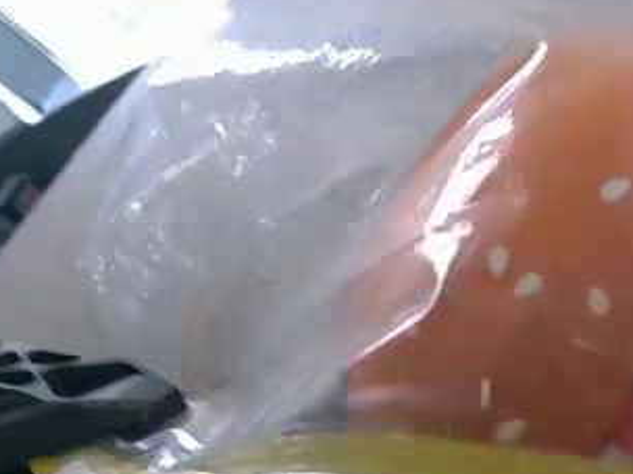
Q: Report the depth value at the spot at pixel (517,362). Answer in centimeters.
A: Close to 6.9 centimeters.
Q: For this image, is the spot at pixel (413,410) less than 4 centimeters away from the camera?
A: No
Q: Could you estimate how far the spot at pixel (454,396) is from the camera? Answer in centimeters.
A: That's 7.0 centimeters.
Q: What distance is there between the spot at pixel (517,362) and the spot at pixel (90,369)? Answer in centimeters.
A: Somewhere around 12.1 centimeters.
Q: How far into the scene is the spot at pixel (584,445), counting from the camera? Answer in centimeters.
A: About 6.6 centimeters from the camera.
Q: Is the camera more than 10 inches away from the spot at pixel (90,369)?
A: No
